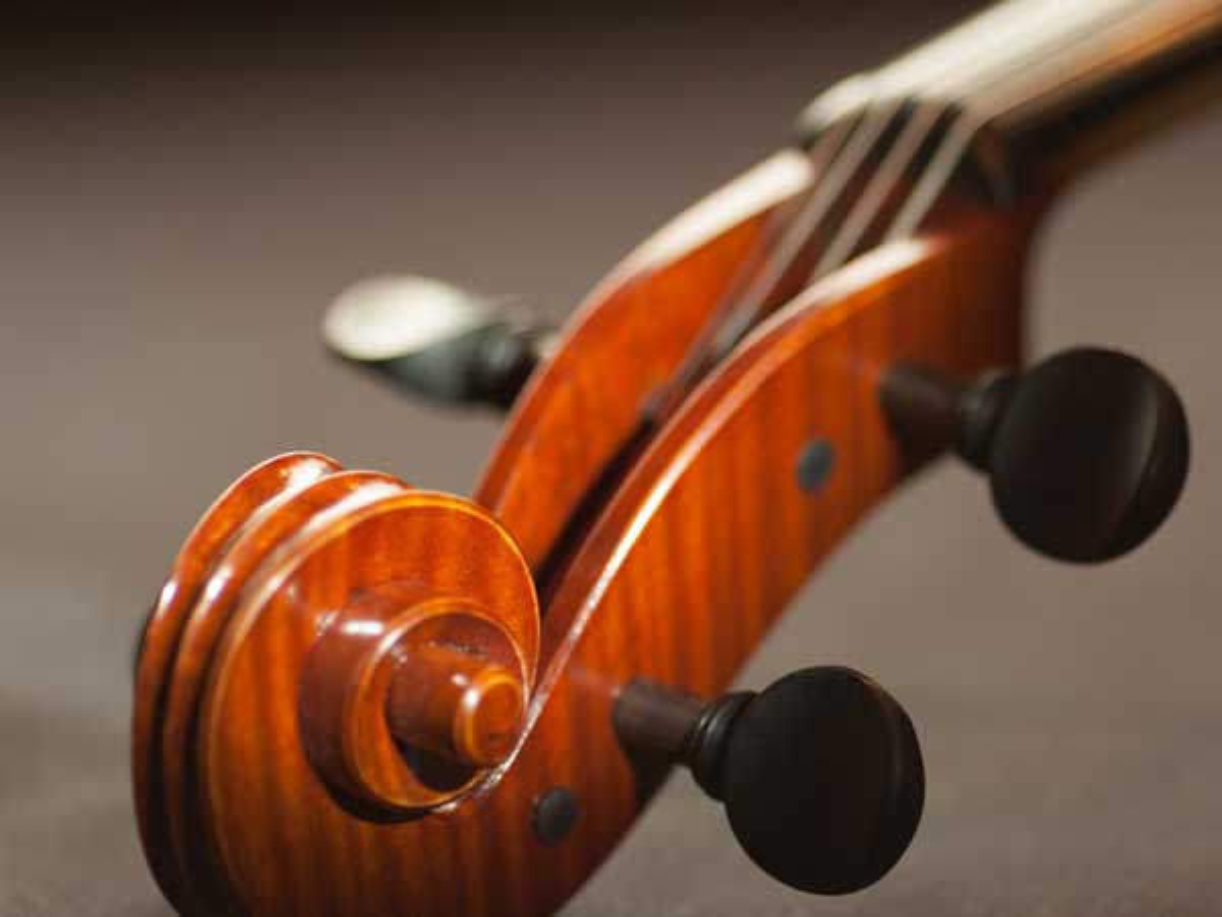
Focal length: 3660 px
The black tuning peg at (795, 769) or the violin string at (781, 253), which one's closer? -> The black tuning peg is nearer.
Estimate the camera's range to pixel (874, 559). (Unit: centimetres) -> Roughly 59 centimetres.
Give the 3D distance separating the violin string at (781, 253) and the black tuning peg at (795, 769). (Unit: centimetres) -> About 10 centimetres.
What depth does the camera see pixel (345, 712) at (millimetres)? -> I'd say 354 millimetres.
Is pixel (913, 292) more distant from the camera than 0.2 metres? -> yes
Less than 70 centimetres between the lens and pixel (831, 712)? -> yes
